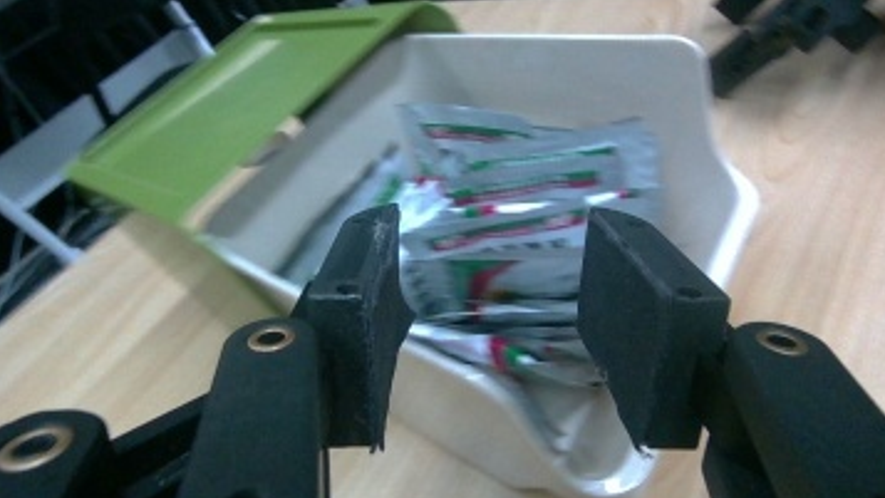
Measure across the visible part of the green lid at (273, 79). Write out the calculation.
Real span ~ 14.4 cm
Endpoints: (108, 195), (380, 5)
Span in the image = sqrt((380 - 108)**2 + (195 - 5)**2) = 332 px
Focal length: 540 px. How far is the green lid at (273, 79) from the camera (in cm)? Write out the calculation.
Depth = focal length * real span / span in the image = 540 * 14.4 / 332 = 23.4 cm
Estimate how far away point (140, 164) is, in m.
0.234
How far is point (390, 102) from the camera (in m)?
0.246
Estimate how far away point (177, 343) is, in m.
0.338
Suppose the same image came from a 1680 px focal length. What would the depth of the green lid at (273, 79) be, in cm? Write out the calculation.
Depth = focal length * real span / span in the image = 1680 * 14.4 / 332 = 72.9 cm
